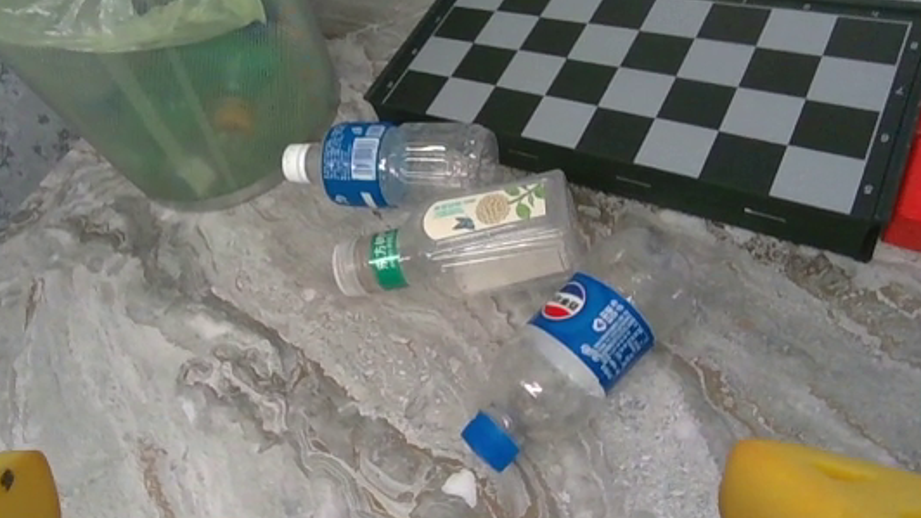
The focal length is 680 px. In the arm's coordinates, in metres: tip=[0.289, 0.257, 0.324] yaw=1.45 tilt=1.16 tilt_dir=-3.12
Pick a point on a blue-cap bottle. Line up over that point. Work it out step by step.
Blue-cap bottle: at (570, 361)
Spot straight below the gripper: below the picture
Gap right in the picture ≈ 0.026 m
Gap up in the picture ≈ 0.138 m
Picture right, in the arm's axes = (cos(yaw), sin(yaw)) = (cos(1.45), sin(1.45)) = (0.121, 0.993)
Picture up, in the arm's axes = (-sin(yaw), cos(yaw)) = (-0.993, 0.121)
Move = gap right × picture right + gap up × picture up = 0.026 × (0.121, 0.993) + 0.138 × (-0.993, 0.121) = (-0.134, 0.043) m
Target = tip + move = (0.289, 0.257) + (-0.134, 0.043) = (0.155, 0.300) m
Length of the move = √((-0.134)² + 0.043²) = 0.141 m
Already lined up (within 0.02 m)? 0.141 ≥ 0.02, so no
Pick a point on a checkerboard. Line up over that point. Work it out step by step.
Checkerboard: at (674, 84)
Spot straight below the gripper: below the picture
Gap right in the picture ≈ 0.131 m
Gap up in the picture ≈ 0.332 m
Picture right, in the arm's axes = (cos(yaw), sin(yaw)) = (cos(1.45), sin(1.45)) = (0.121, 0.993)
Picture up, in the arm's axes = (-sin(yaw), cos(yaw)) = (-0.993, 0.121)
Move = gap right × picture right + gap up × picture up = 0.131 × (0.121, 0.993) + 0.332 × (-0.993, 0.121) = (-0.314, 0.170) m
Target = tip + move = (0.289, 0.257) + (-0.314, 0.170) = (-0.025, 0.427) m
Length of the move = √((-0.314)² + 0.170²) = 0.357 m
Already lined up (within 0.02 m)? 0.357 ≥ 0.02, so no
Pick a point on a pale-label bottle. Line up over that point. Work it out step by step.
Pale-label bottle: at (466, 236)
Spot straight below the gripper: below the picture
Gap right in the picture ≈ -0.020 m
Gap up in the picture ≈ 0.226 m
Picture right, in the arm's axes = (cos(yaw), sin(yaw)) = (cos(1.45), sin(1.45)) = (0.121, 0.993)
Picture up, in the arm's axes = (-sin(yaw), cos(yaw)) = (-0.993, 0.121)
Move = gap right × picture right + gap up × picture up = -0.020 × (0.121, 0.993) + 0.226 × (-0.993, 0.121) = (-0.227, 0.007) m
Target = tip + move = (0.289, 0.257) + (-0.227, 0.007) = (0.062, 0.264) m
Length of the move = √((-0.227)² + 0.007²) = 0.227 m
Already lined up (within 0.02 m)? 0.227 ≥ 0.02, so no
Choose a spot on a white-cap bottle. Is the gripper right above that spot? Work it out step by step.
White-cap bottle: at (390, 158)
Spot straight below the gripper: below the picture
Gap right in the picture ≈ -0.066 m
Gap up in the picture ≈ 0.306 m
Picture right, in the arm's axes = (cos(yaw), sin(yaw)) = (cos(1.45), sin(1.45)) = (0.121, 0.993)
Picture up, in the arm's axes = (-sin(yaw), cos(yaw)) = (-0.993, 0.121)
Move = gap right × picture right + gap up × picture up = -0.066 × (0.121, 0.993) + 0.306 × (-0.993, 0.121) = (-0.312, -0.029) m
Target = tip + move = (0.289, 0.257) + (-0.312, -0.029) = (-0.023, 0.228) m
Length of the move = √((-0.312)² + (-0.029)²) = 0.313 m
Lined up (within 0.02 m)? 0.313 ≥ 0.02, so no
